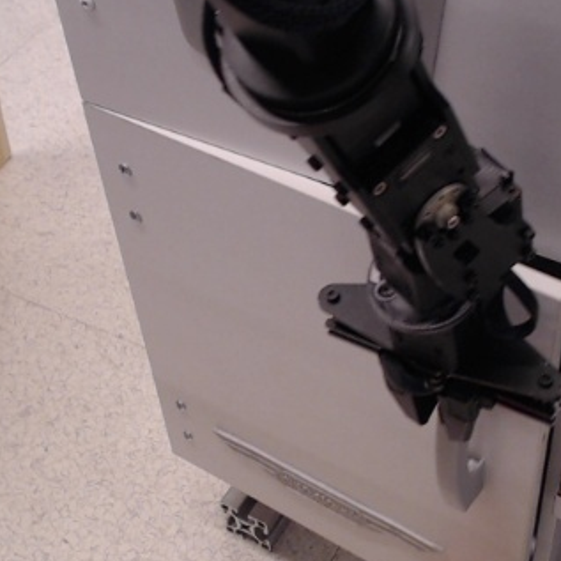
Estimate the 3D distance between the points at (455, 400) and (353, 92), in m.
0.201
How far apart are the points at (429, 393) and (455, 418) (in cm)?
2.8
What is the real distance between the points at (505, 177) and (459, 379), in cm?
9.9
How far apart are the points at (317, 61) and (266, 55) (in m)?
0.014
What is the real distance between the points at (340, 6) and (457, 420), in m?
0.239
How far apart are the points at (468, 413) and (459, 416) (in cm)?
0.9
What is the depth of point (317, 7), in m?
0.226
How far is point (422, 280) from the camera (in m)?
0.345
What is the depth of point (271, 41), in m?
0.231
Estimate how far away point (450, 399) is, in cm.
42.1
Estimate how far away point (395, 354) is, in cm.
42.9
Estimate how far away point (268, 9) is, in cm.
21.6
